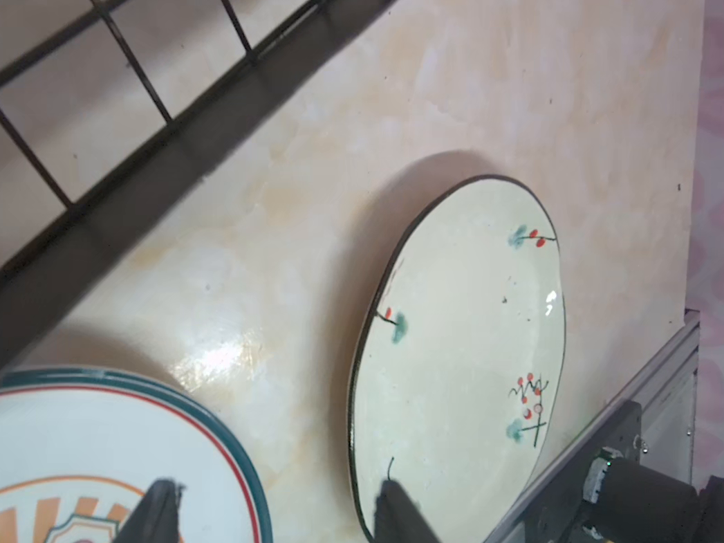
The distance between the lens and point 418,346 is 25.7 centimetres.
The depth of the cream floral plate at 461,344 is 28.9 centimetres.
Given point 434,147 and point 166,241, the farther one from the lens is point 434,147.
